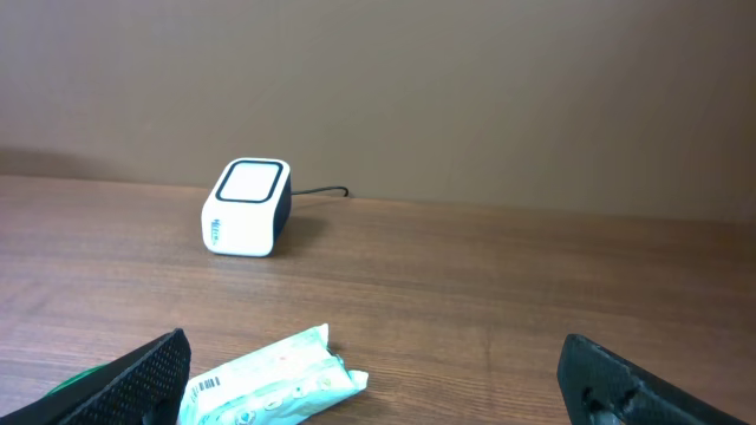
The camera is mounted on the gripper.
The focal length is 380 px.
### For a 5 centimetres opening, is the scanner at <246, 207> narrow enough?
nope

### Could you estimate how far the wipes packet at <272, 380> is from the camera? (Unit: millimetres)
266

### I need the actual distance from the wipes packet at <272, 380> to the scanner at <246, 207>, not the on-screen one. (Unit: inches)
9

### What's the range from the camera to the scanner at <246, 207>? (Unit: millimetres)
453

